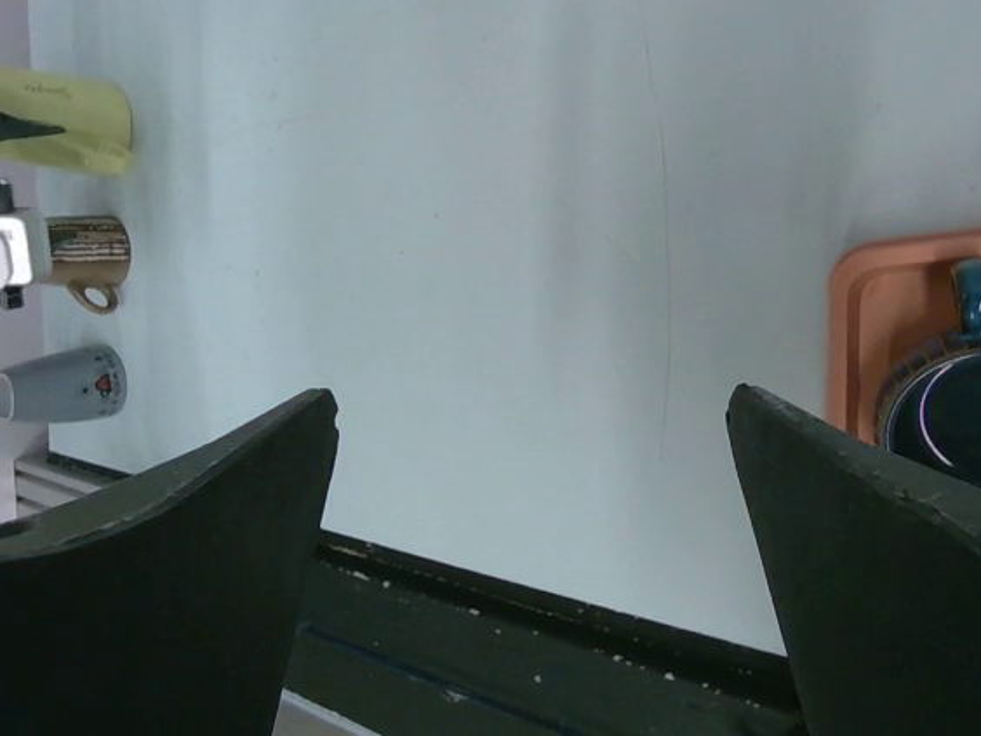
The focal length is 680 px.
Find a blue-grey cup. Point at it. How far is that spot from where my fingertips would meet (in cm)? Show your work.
Where the fingertips would meet: at (531, 400), depth ≈ 14.9 cm
Blue-grey cup: at (70, 387), depth ≈ 59.9 cm
Forward = object depth - fingertip depth = 59.9 - 14.9 = 45.0 cm
Right of the fingertips ≈ -41.4 cm
Down from the fingertips ≈ 4.0 cm
Total distance = √(forward² + right² + down²) = √(45.0² + (-41.4)² + 4.0²) = 61.3 cm
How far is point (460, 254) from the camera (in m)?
0.439
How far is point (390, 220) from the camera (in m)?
0.465
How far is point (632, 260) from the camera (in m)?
0.382
